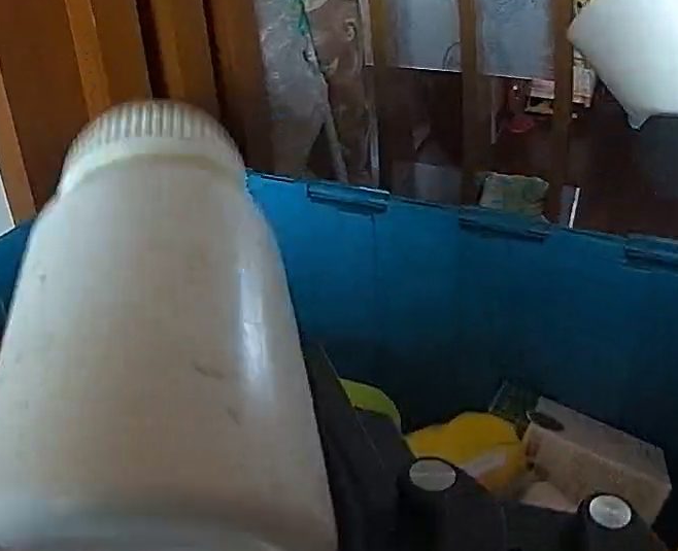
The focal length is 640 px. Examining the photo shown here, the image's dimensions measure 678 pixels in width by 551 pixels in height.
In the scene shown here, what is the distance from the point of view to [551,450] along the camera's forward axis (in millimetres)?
368

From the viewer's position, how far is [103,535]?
0.07 meters

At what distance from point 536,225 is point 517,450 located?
144 millimetres

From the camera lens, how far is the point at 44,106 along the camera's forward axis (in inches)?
26.23

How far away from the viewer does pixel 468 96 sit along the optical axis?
134.6cm

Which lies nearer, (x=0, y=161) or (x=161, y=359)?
(x=161, y=359)

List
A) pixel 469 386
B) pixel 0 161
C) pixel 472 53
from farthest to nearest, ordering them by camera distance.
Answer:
pixel 472 53 > pixel 0 161 > pixel 469 386

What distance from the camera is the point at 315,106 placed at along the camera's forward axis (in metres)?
1.12

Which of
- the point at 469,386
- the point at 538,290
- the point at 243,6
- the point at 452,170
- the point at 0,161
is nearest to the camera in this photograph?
the point at 538,290

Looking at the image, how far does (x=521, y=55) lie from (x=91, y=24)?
97.1 centimetres

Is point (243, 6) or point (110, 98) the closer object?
point (110, 98)

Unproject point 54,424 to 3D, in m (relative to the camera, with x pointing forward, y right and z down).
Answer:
(0.073, -0.035, 0.020)

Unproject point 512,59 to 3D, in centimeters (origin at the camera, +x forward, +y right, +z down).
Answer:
(131.7, 40.8, -45.2)

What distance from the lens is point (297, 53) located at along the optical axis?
105.2 cm

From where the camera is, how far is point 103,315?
0.08 m

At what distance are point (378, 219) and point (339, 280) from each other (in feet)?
0.20

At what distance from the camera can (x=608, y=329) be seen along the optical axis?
0.40m

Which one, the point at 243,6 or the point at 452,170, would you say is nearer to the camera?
the point at 243,6

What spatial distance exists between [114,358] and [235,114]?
0.95m

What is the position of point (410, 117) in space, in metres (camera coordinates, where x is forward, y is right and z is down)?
(1.568, 0.192, -0.387)

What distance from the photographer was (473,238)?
421 millimetres

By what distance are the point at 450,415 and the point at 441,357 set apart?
2.01 inches

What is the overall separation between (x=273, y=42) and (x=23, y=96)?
513 millimetres
